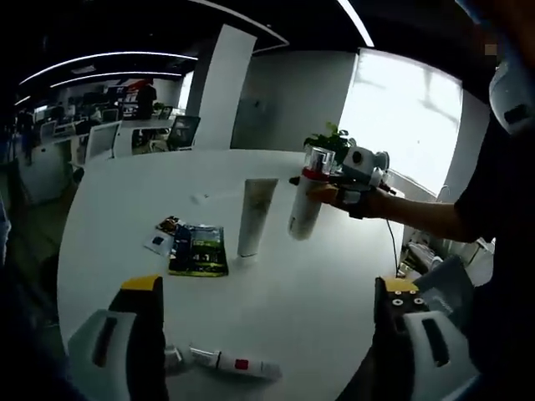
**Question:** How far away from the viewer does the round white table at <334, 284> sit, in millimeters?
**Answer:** The round white table at <334, 284> sits about 337 mm away.

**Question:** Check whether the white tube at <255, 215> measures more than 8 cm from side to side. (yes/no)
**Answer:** No.

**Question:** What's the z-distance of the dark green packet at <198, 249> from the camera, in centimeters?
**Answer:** That's 33.9 cm.

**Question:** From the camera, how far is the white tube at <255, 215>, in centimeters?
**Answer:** The depth is 28.5 cm.

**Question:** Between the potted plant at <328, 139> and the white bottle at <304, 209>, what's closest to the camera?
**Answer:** The closer one is the white bottle.

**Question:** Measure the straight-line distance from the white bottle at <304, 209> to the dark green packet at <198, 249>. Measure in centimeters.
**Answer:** The distance is about 23.2 cm.

